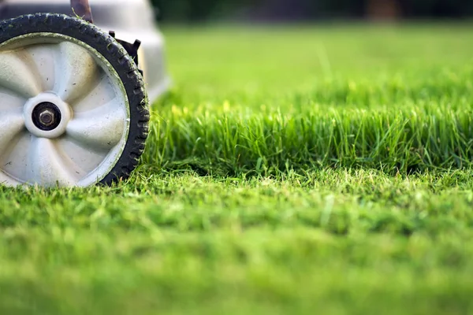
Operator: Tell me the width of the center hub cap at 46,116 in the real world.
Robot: ~5.1 cm
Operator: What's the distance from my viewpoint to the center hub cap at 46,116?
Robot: ~96.8 cm
